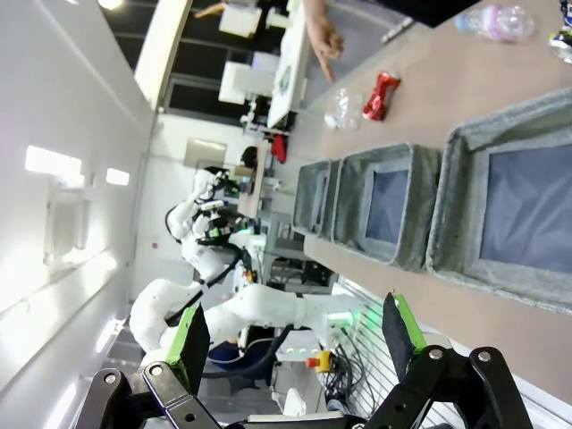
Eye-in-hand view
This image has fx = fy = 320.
Prompt: Which object lies further away from the lens, the spot at column 88, row 87 or the spot at column 37, row 132?
Response: spot at column 88, row 87

Prompt: Find the distance between the spot at column 469, row 19 and the spot at column 118, row 49. Report lengths in m. Roughly is fine.
Response: 4.4

Prompt: Please tell me the depth of the spot at column 354, row 252 as seen from the camera. Report lengths in m. Roughly is fine.
Response: 0.7

Prompt: How far away does the spot at column 118, row 49 sit from the point where this was shot (m)? Roughly is fine.
Response: 3.5

Prompt: Let me check the distance from the spot at column 88, row 87 to the spot at column 88, row 68. Report lengths in m. Roughly is fine.
Response: 0.2

Prompt: Quick one: depth of the spot at column 88, row 68 (m)? Roughly is fine.
Response: 2.7

